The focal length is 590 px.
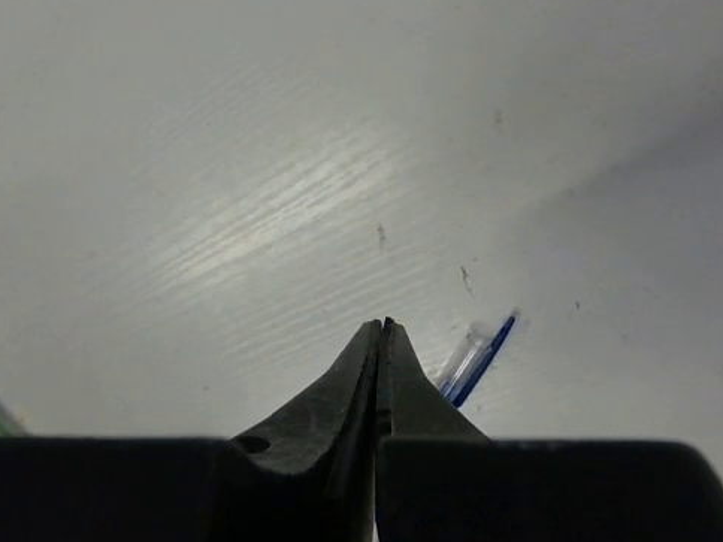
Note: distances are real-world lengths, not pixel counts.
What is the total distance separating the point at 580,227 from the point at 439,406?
14.2 cm

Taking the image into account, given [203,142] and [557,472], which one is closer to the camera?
[557,472]

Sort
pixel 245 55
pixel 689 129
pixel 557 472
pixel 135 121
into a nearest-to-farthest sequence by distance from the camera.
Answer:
pixel 557 472 → pixel 689 129 → pixel 245 55 → pixel 135 121

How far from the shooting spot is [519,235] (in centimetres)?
21.7

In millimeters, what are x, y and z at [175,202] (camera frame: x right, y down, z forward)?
(-78, -29, 253)

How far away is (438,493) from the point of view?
3.2 cm

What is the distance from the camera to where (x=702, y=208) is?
197 mm

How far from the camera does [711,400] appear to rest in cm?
21.4

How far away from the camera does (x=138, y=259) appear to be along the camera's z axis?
26.6 centimetres

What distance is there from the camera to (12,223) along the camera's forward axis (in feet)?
0.915

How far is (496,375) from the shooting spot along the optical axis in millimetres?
235

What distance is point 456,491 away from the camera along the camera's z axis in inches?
1.25

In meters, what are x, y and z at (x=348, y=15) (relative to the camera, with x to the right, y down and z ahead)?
(-0.005, -0.093, 0.214)

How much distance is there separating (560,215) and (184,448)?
19.7 cm

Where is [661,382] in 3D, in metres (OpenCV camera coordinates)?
(0.115, 0.043, 0.217)

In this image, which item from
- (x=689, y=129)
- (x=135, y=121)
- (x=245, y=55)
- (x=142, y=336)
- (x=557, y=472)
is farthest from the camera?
(x=142, y=336)

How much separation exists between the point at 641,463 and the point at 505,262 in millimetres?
194

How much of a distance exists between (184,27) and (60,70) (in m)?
0.061

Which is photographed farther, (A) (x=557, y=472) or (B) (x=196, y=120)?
(B) (x=196, y=120)

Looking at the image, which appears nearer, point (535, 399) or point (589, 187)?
point (589, 187)

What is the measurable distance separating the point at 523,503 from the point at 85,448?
0.083ft

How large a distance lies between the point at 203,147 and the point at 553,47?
14.1 cm

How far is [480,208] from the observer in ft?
0.717
